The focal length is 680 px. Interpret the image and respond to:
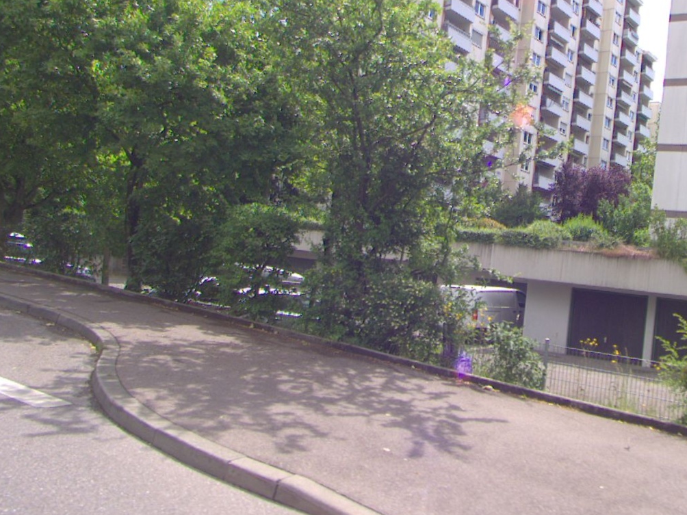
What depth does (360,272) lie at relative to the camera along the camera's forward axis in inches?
374

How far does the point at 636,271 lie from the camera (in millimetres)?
19257

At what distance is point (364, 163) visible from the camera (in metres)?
8.58

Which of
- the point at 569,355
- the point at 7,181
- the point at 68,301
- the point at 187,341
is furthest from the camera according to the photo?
the point at 569,355

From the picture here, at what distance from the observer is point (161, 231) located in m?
11.9

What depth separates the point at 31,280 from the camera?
42.5 feet

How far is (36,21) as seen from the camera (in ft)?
35.1

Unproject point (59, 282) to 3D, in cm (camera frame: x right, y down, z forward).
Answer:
(-491, 42, 1309)

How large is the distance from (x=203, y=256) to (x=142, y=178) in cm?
161

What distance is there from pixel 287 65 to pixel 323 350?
364 cm

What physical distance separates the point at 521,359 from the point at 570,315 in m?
14.4

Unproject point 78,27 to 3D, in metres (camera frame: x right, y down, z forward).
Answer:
(-3.92, -3.35, 11.11)

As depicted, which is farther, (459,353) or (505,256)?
(505,256)

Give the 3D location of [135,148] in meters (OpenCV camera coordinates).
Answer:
(-3.69, -1.91, 13.22)

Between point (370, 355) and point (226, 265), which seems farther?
point (226, 265)

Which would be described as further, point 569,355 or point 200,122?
point 569,355

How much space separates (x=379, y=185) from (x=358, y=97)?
1.32 metres

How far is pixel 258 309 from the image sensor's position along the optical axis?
1028 centimetres

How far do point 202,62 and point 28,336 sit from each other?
4388 mm

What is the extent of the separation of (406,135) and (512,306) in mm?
15833

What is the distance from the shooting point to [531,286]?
2202cm

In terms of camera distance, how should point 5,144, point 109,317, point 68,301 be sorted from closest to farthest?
1. point 109,317
2. point 68,301
3. point 5,144

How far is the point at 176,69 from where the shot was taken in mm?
10567
